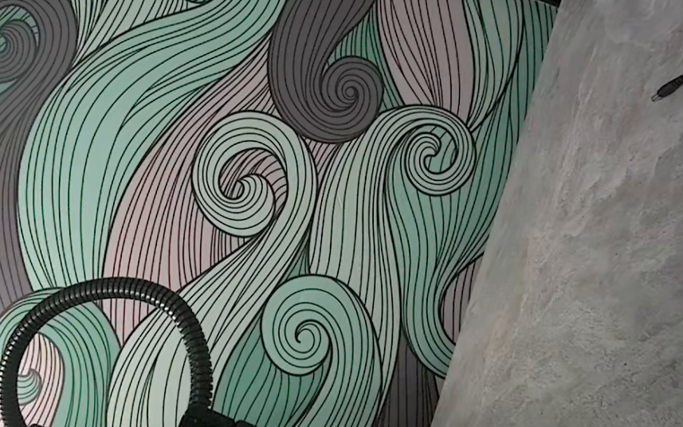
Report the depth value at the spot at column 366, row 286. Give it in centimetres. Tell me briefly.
Looking through the camera, the spot at column 366, row 286 is about 77.8 centimetres away.
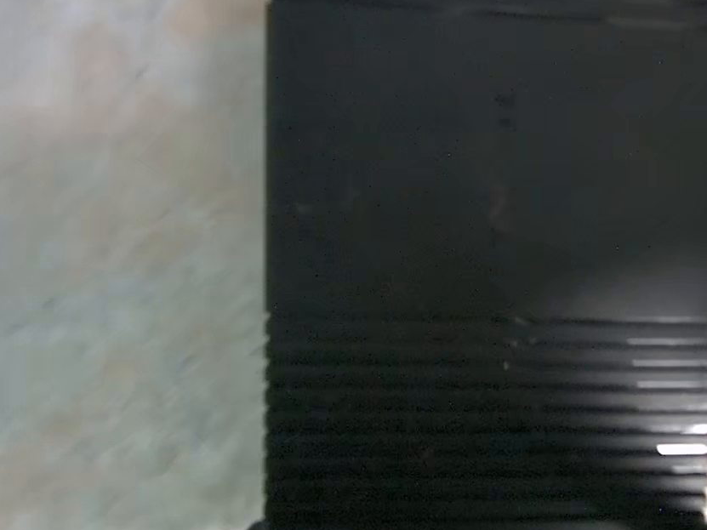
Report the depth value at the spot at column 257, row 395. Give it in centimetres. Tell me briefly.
Looking through the camera, the spot at column 257, row 395 is about 12.1 centimetres away.
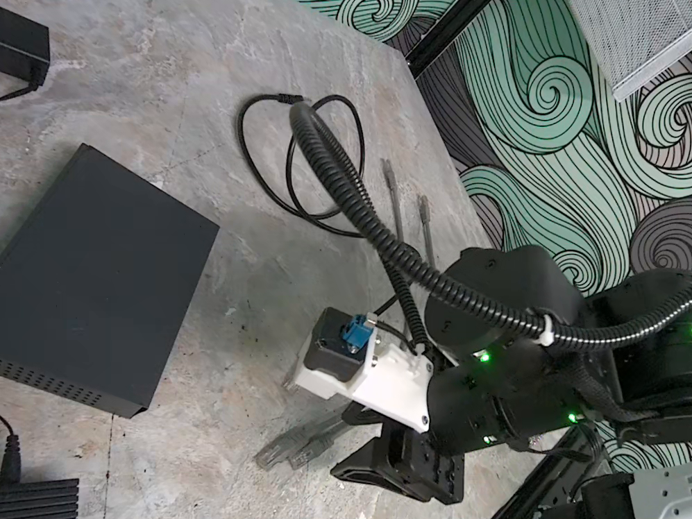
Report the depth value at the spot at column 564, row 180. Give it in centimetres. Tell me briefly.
Looking through the camera, the spot at column 564, row 180 is about 78.9 centimetres away.
